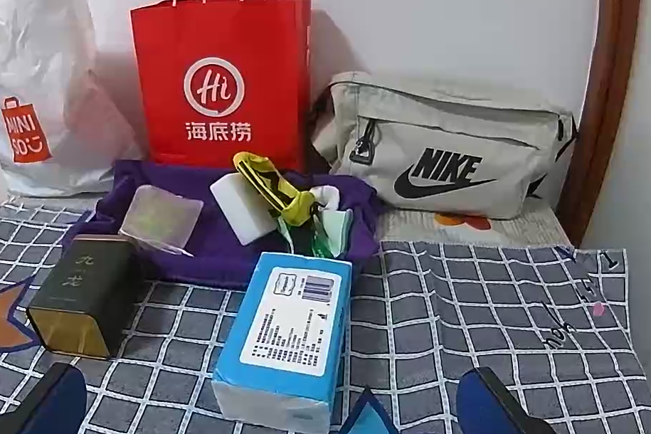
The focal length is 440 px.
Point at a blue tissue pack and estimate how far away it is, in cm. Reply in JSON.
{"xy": [277, 366], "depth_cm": 31.4}
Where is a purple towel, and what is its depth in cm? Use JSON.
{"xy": [218, 260], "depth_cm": 44.8}
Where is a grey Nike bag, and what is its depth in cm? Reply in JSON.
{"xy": [435, 144], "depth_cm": 53.6}
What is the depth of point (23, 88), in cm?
50.4
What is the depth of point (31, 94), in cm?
50.9
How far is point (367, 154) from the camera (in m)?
0.573
